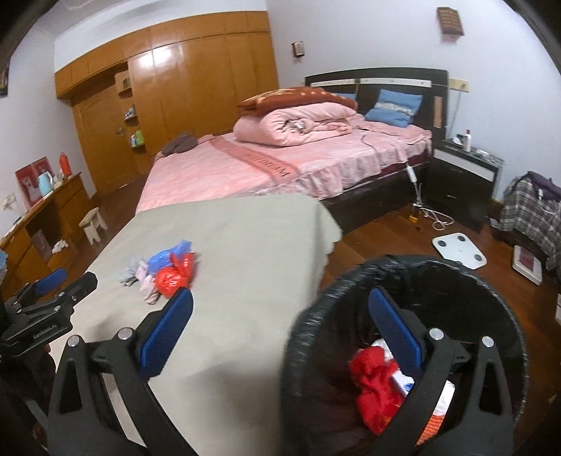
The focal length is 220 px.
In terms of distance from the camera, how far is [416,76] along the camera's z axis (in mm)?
1122

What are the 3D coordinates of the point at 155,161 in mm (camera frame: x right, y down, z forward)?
(-1182, -636, 1692)

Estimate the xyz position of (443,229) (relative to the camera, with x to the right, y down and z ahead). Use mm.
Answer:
(992, 1, 1046)

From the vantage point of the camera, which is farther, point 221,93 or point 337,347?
point 221,93

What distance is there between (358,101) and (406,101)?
64.3 cm

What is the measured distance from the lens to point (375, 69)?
1.433m

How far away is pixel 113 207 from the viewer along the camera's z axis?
2268 mm

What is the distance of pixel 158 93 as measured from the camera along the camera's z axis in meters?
2.243

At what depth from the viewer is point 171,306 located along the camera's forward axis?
0.278ft

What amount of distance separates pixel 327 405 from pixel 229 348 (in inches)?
5.34

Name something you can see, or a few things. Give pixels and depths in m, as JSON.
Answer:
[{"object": "black-lined bin", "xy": [403, 277], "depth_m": 0.255}]

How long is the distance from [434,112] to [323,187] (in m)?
1.210

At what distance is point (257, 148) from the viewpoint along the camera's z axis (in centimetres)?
124.3

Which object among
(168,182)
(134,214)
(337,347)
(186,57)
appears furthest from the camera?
(186,57)

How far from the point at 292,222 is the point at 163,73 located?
3257mm

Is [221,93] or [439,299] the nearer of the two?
[439,299]

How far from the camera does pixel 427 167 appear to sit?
1.168m

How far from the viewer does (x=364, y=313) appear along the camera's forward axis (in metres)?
0.267
